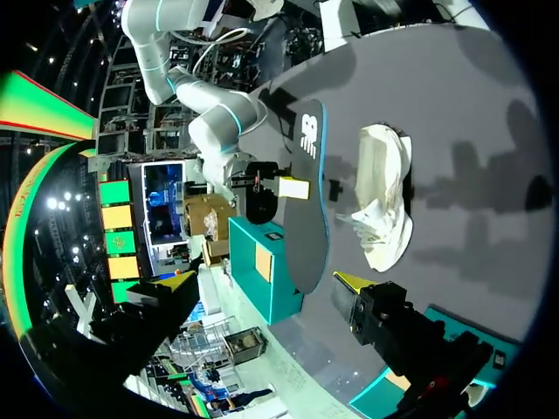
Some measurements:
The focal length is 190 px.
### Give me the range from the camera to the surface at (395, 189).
24.5 cm

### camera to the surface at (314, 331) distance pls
56.6 cm

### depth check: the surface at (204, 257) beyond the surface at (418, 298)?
Yep

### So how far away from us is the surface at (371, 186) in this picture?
30.7 cm

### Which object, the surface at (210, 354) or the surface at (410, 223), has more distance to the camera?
The surface at (210, 354)

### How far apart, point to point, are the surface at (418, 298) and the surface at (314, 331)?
42.6 cm

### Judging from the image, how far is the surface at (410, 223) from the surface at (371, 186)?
11.7 cm

